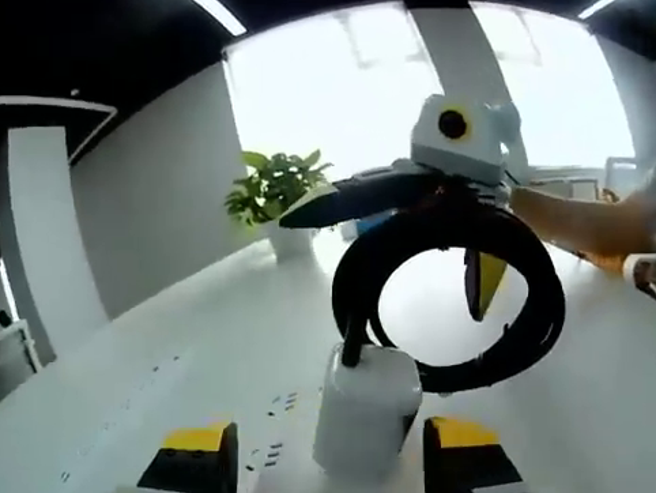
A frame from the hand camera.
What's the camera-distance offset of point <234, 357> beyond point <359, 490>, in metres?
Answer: 0.219 m
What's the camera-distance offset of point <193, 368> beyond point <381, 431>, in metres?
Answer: 0.217 m
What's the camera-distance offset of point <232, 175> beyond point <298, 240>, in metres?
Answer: 1.378 m
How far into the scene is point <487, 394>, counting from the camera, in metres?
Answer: 0.152 m
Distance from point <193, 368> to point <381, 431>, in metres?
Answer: 0.295 m
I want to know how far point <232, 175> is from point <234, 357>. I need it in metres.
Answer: 2.179 m
